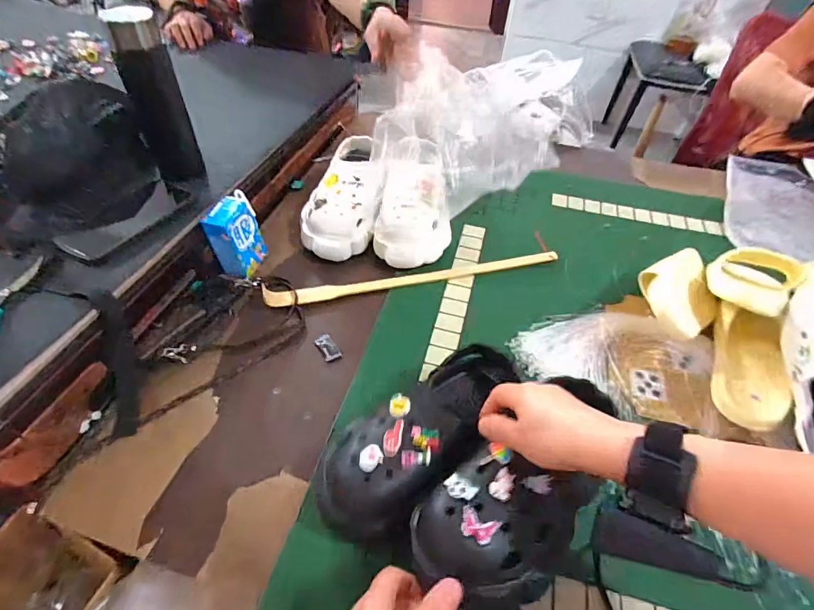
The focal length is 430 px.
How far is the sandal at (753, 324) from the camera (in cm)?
57.8
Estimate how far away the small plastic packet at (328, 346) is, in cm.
58.7
